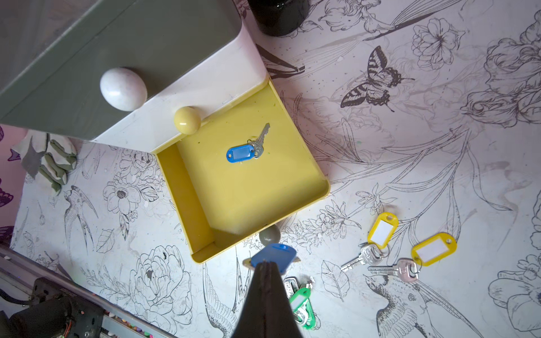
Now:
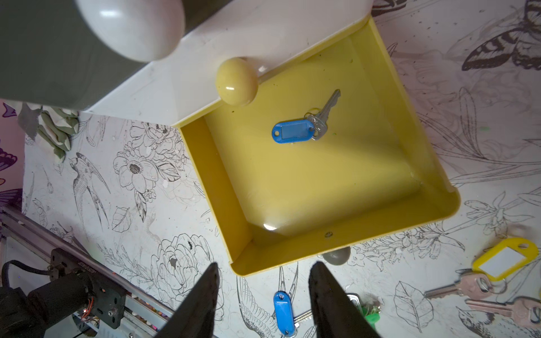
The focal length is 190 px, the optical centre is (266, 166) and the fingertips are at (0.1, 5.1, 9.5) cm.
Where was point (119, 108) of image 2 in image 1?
[113, 139]
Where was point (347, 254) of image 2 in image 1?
[277, 236]
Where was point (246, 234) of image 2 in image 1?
[208, 237]
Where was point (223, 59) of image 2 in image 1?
[177, 107]
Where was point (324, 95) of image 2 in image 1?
[259, 127]
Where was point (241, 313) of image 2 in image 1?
[207, 313]
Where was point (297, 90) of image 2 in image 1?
[241, 124]
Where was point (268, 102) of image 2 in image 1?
[222, 134]
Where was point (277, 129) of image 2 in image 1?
[229, 152]
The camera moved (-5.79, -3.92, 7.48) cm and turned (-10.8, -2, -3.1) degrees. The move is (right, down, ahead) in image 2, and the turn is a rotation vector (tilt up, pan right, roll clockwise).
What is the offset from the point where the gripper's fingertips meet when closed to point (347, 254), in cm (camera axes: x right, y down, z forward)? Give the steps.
Same point in image 1: (277, 236)
Lens distortion: small
Corrected for the turn = (277, 236) rotated by (10.8, 2, 3.1) degrees = (280, 198)
Parallax in x = 280 - 347 = -67 px
Pixels from centre = 280 - 266 = 14 px
Depth = (focal length × move right - pixels from centre × move ahead) / parallax = (190 × (-5.79) - 14 × 7.48) / (-67) = (-1100.1 - 104.72) / (-67) = -1204.82 / (-67) = 18.0 cm
Right of the camera ≈ 7.7 cm
Down from the camera ≈ 7.7 cm
From the fingertips = (right, down, depth) - fingertips = (7.7, 7.7, 18.0) - (0.1, 5.1, 9.5) = (7.6, 2.6, 8.5) cm
Would the fingertips close on that exact spot? no
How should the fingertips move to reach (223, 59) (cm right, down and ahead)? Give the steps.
Same point in image 1: (177, 107)
Lens distortion: small
Corrected for the turn = (177, 107) rotated by (10.8, 2, 3.1) degrees = (182, 61)
Parallax in x = 182 - 223 = -41 px
Pixels from centre = 182 - 266 = -84 px
Depth = (focal length × move right - pixels from centre × move ahead) / parallax = (190 × (-5.79) - (-84) × 7.48) / (-41) = (-1100.1 - (-628.32)) / (-41) = -471.78 / (-41) = 11.5 cm
Right of the camera ≈ -2.6 cm
Down from the camera ≈ -6.0 cm
From the fingertips = (right, down, depth) - fingertips = (-2.6, -6.0, 11.5) - (0.1, 5.1, 9.5) = (-2.7, -11.1, 2.0) cm
Would the fingertips close on that exact spot? no
